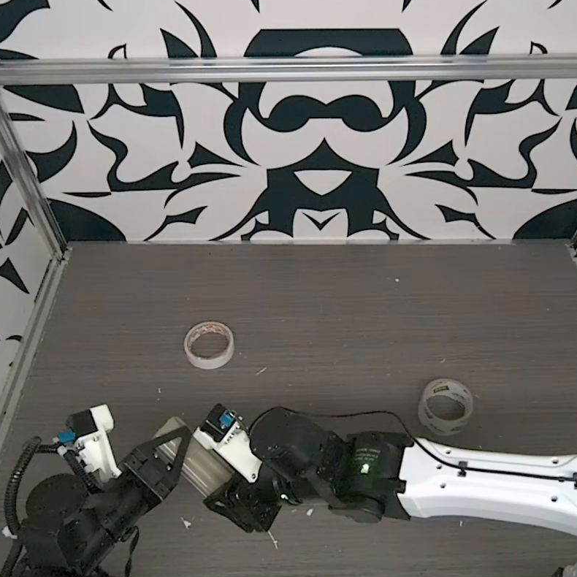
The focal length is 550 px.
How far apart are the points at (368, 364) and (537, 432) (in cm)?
31.2
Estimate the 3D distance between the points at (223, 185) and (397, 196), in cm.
37.0
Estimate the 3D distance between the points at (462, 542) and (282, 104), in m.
0.801
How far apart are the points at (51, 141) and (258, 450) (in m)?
0.819
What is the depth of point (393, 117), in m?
1.039
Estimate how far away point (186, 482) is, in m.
0.701
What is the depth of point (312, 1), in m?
0.880
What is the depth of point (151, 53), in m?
0.941
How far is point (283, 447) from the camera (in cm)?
55.3
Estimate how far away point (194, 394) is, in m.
1.019
